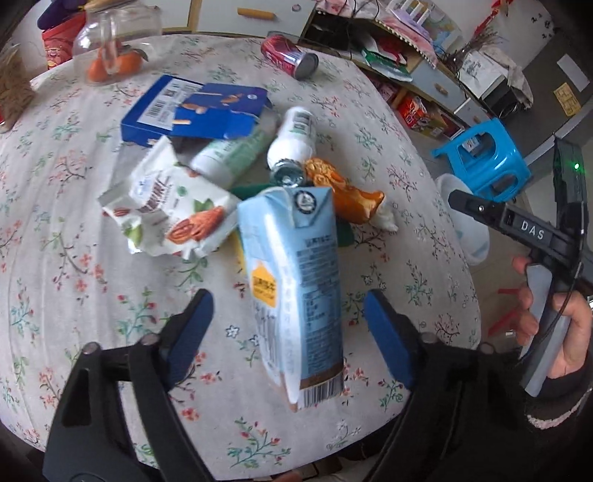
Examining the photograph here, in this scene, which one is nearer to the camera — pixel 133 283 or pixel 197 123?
pixel 133 283

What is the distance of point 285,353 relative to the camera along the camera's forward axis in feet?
0.32

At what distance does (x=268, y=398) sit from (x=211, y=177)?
0.527ft

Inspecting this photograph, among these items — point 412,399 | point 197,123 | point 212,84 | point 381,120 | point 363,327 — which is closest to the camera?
point 412,399

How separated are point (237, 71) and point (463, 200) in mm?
313

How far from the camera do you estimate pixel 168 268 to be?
0.14m

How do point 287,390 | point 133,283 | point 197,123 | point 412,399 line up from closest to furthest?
1. point 412,399
2. point 287,390
3. point 133,283
4. point 197,123

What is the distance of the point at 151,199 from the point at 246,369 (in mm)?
140

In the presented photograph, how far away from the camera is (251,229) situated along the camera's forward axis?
0.11 m

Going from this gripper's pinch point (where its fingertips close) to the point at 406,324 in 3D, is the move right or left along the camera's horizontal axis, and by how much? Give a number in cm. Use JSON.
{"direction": "right", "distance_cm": 4.7}

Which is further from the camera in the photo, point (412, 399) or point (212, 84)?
point (212, 84)

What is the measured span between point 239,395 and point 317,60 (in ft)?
1.33

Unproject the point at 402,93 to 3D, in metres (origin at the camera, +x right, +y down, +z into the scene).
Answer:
(0.598, -0.726, 0.916)

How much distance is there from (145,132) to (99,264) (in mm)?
112

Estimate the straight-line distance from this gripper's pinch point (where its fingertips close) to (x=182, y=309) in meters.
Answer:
0.07

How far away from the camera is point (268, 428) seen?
0.391ft

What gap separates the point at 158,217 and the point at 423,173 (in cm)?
34.7

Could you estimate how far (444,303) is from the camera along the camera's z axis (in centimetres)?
21.5

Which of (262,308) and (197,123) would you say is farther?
(197,123)

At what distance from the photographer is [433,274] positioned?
0.739 feet

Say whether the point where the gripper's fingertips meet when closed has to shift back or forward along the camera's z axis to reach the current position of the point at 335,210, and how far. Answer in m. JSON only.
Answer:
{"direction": "forward", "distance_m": 0.027}

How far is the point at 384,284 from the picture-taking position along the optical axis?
0.20 m

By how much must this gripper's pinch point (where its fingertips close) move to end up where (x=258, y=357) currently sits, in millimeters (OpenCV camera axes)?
(-20, 52, 12)

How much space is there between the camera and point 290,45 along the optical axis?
0.869ft

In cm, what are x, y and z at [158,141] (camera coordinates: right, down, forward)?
(-9.8, -6.9, 14.3)

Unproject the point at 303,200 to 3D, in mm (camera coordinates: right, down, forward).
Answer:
(6, -14, 92)

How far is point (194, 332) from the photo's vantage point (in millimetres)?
83
